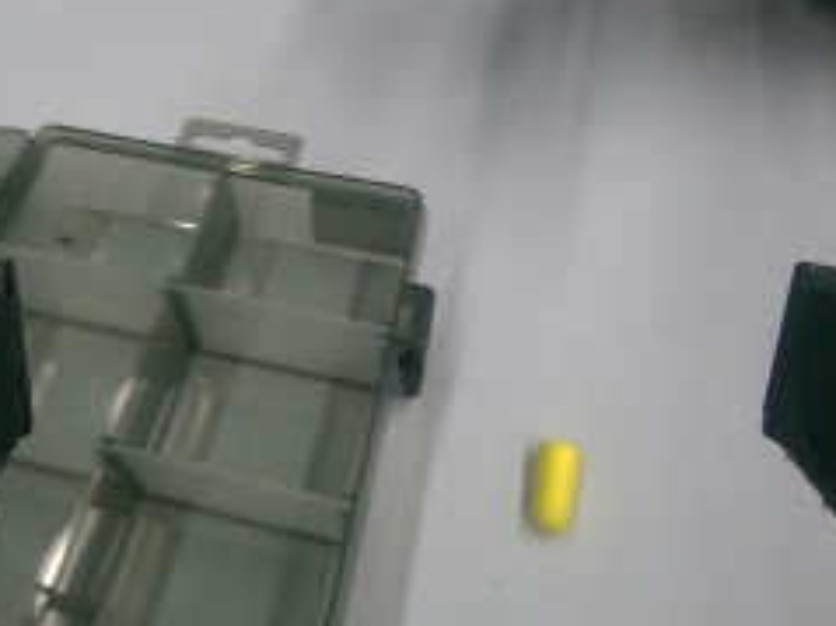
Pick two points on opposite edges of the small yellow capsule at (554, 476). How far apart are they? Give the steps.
Physical size ≈ 2.5 cm
Edge pixels: (554, 442), (554, 533)
Size in the image = 533 - 442 = 91 px
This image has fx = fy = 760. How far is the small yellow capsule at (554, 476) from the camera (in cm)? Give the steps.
Distance from the camera = focal length · physical size / size in the image = 760 · 2.5 / 91 = 20.9 cm
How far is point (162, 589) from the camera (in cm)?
21.0
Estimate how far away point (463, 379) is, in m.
0.246
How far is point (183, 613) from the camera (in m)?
0.207
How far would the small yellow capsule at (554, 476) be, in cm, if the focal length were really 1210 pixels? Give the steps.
Distance from the camera = focal length · physical size / size in the image = 1210 · 2.5 / 91 = 33.2 cm
